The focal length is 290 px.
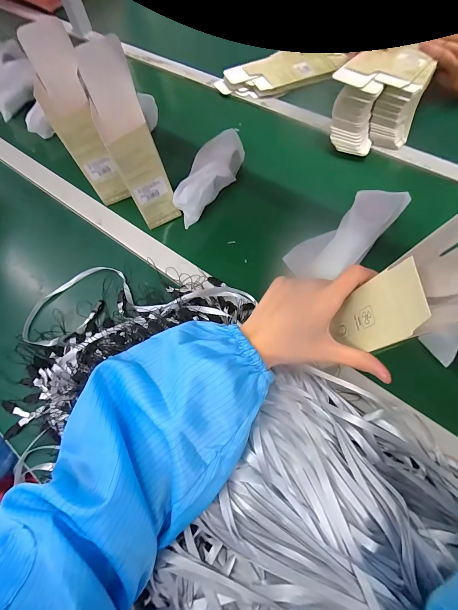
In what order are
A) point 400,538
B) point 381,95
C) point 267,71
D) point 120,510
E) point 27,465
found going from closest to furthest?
point 120,510, point 400,538, point 27,465, point 381,95, point 267,71

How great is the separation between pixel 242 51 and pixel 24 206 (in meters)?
1.420

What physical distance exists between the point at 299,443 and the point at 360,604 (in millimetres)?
132

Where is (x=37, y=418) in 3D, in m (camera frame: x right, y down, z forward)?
(-0.247, 0.146, 0.379)

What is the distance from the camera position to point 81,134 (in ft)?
1.517

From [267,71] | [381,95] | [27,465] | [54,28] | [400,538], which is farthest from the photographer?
[267,71]

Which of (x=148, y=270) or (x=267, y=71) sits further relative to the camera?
(x=267, y=71)

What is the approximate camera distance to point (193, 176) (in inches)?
19.60

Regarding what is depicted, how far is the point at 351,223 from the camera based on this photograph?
0.429 meters

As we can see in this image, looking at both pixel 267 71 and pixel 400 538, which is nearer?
pixel 400 538

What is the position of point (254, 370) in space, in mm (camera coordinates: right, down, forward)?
(24, 60, 271)

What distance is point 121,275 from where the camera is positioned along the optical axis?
0.471 m

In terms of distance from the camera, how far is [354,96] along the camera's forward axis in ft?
1.733

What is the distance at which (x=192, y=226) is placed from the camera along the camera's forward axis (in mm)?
543

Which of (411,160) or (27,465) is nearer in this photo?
(27,465)

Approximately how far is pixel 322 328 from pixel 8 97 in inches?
39.39

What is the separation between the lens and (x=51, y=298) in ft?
1.517

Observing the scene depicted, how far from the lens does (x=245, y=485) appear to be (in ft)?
0.949

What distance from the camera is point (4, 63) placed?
809 millimetres

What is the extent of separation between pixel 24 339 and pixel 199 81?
72.6 cm

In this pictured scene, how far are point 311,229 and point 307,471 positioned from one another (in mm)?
458

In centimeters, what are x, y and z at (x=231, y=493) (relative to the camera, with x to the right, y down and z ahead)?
(0.2, 18.6, 28.8)

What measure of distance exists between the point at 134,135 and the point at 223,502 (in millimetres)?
452
